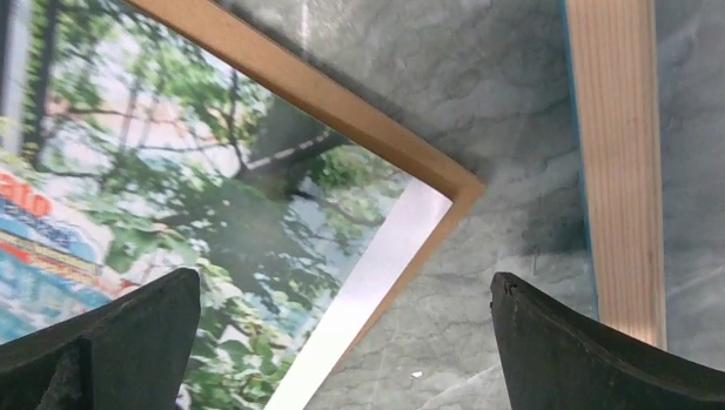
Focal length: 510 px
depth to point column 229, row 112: 0.16 m
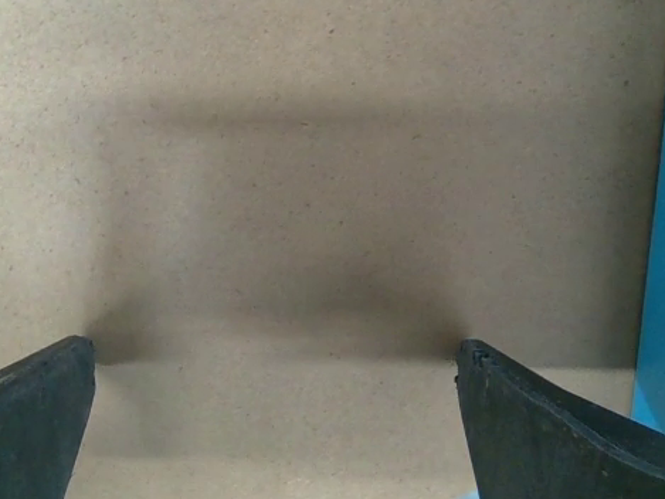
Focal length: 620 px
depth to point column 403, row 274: 0.15 m
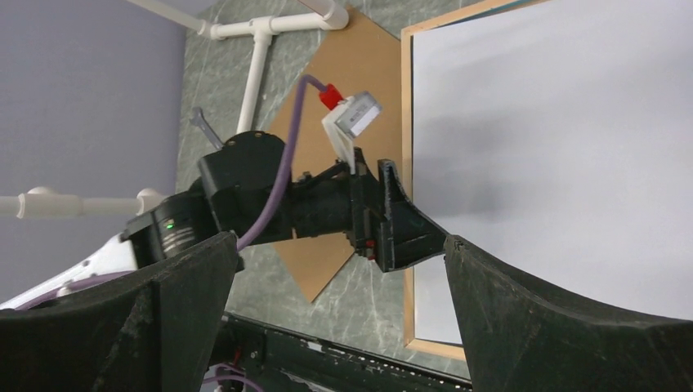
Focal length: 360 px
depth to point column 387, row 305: 0.51 m
